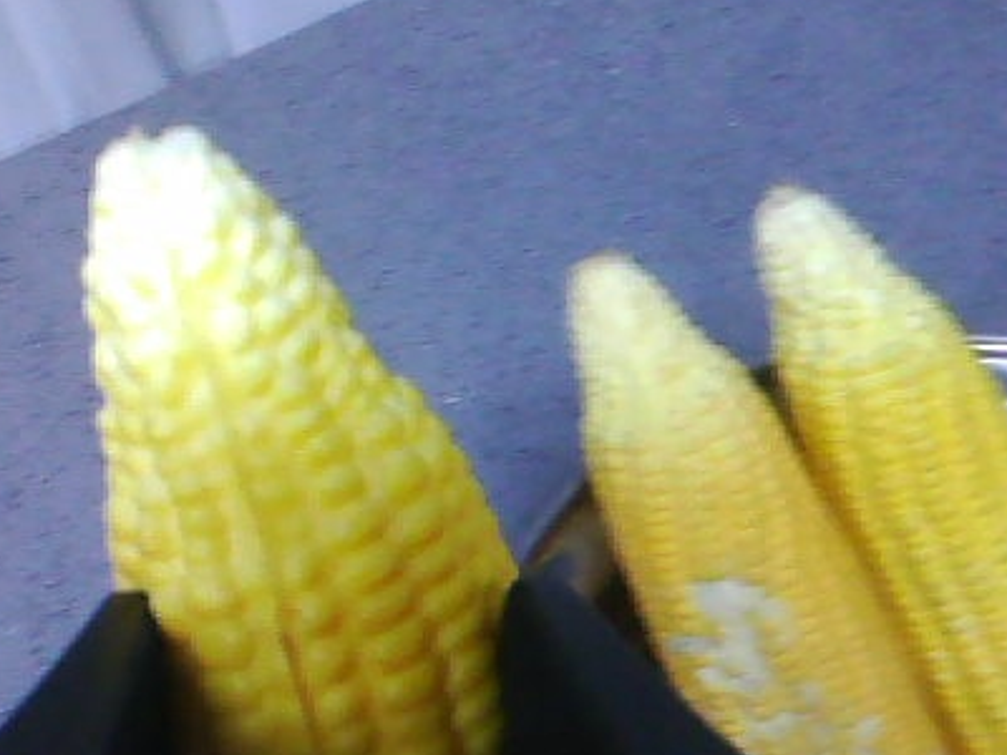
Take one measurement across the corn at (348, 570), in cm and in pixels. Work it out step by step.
Physical span ~ 3.4 cm
Edge pixels: (146, 589), (510, 556)
Span in pixels = sqrt((510 - 146)**2 + (589 - 556)**2) = 365 px
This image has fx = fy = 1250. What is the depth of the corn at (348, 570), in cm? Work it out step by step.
Distance from the camera = focal length * physical span / span in pixels = 1250 * 3.4 / 365 = 11.6 cm
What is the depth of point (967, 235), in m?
0.458
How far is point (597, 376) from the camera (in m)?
0.260
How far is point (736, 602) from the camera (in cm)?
26.1
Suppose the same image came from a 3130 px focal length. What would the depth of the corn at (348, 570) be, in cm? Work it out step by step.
Distance from the camera = focal length * physical span / span in pixels = 3130 * 3.4 / 365 = 29.2 cm
